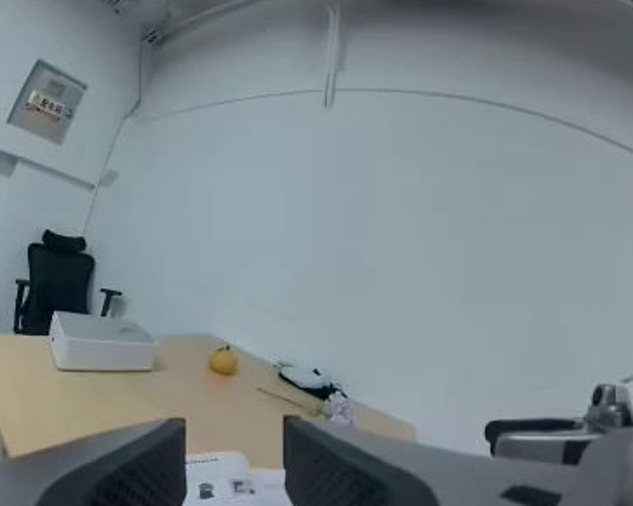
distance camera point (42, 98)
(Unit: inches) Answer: 44.4 in.
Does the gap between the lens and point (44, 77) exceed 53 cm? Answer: Yes.
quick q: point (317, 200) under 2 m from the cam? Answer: Yes.
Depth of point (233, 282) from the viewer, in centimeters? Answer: 122.2 cm.
